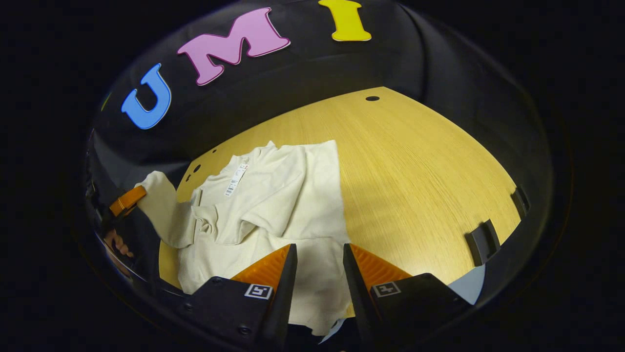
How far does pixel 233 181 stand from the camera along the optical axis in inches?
16.22

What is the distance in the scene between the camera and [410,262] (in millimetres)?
162

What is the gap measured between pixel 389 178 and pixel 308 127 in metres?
0.329

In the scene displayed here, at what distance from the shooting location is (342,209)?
9.66 inches

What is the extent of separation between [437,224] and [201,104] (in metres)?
0.823

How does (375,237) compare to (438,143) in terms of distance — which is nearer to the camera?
(375,237)

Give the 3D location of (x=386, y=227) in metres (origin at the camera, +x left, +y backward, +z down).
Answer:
(-0.114, -0.213, 0.083)

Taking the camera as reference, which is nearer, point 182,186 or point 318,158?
point 318,158

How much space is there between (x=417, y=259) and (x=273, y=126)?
0.649 m

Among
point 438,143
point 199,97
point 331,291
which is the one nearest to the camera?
point 331,291

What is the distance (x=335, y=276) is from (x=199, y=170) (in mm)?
715

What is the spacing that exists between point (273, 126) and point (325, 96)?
279mm

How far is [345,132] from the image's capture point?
40.3cm

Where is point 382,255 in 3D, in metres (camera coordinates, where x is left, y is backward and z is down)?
(-0.101, -0.187, 0.124)

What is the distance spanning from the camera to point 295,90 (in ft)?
1.748

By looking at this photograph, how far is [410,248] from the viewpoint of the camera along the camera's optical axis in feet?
0.578

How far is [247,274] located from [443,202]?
0.295 m

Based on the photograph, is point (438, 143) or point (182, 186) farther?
point (182, 186)

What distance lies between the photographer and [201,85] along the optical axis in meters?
0.361

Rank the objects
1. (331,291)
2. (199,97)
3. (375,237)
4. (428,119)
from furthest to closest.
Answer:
(199,97) > (428,119) > (375,237) > (331,291)

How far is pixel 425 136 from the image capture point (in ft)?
0.991

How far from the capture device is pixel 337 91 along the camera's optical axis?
1.901ft

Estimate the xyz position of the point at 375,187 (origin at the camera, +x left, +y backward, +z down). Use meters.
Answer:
(-0.113, -0.268, 0.014)
